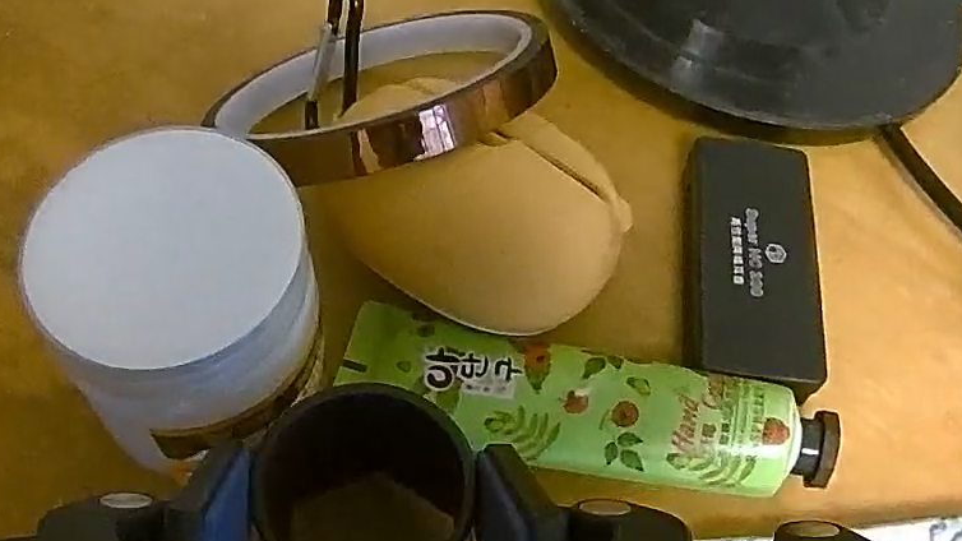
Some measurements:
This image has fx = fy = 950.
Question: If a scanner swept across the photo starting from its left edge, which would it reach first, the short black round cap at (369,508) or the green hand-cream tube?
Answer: the short black round cap

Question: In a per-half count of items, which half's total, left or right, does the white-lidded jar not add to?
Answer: right

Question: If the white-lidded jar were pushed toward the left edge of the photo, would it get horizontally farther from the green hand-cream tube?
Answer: yes

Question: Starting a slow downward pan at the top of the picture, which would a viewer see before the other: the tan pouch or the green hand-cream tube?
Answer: the tan pouch

